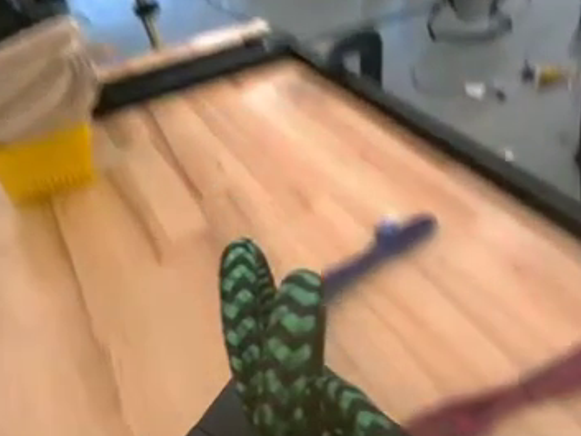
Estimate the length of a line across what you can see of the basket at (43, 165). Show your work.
Real size ≈ 6.2 cm
Edge pixels: (34, 140), (47, 194)
Size in the image = sqrt((47 - 34)^2 + (194 - 140)^2) = 56 px
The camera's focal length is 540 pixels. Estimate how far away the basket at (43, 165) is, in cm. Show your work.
Depth = focal length * real size / size in the image = 540 * 6.2 / 56 = 59.8 cm
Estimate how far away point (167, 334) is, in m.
0.43
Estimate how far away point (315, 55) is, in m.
0.74
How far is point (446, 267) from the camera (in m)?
0.44
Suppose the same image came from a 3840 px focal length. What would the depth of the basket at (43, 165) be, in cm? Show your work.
Depth = focal length * real size / size in the image = 3840 * 6.2 / 56 = 425.1 cm
